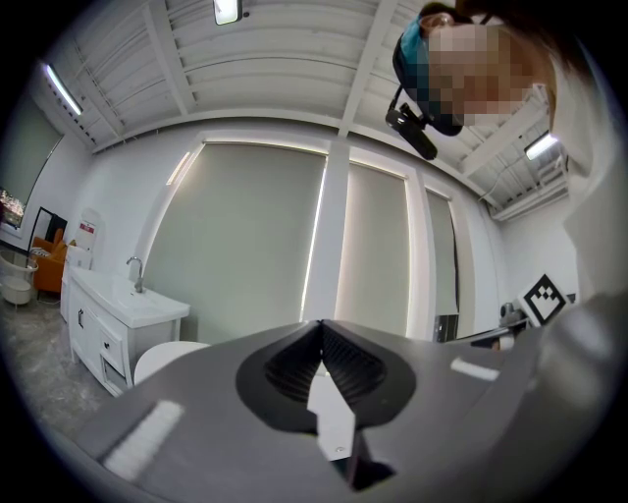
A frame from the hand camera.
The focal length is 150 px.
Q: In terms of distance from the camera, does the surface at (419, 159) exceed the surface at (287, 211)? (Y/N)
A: Y.
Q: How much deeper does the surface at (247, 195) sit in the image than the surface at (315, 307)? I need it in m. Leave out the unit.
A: 0.28
